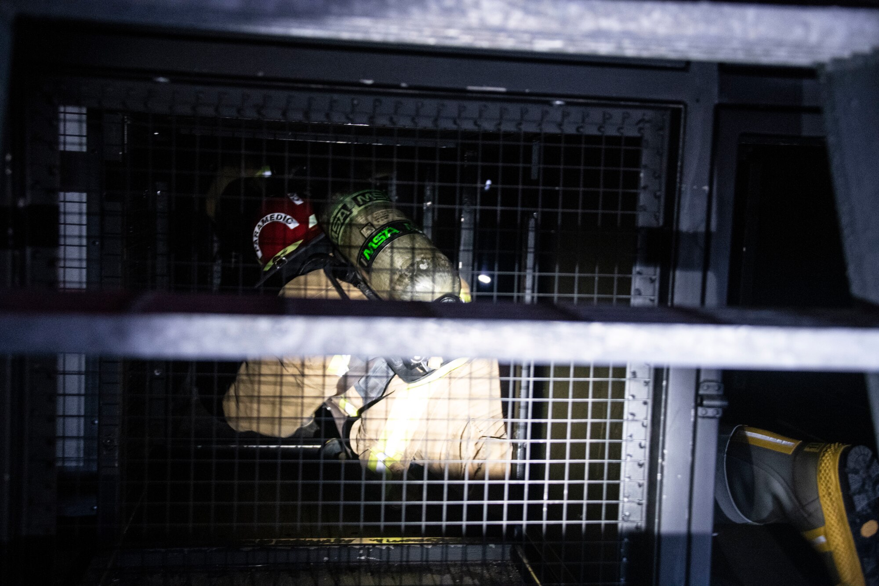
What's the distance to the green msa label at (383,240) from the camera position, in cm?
219.9 centimetres
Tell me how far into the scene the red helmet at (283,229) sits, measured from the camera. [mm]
2639 millimetres
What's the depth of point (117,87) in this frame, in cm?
179.0 centimetres
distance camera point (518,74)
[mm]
1828 millimetres
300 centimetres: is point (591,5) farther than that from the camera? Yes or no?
no
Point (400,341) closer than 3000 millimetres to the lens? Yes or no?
yes
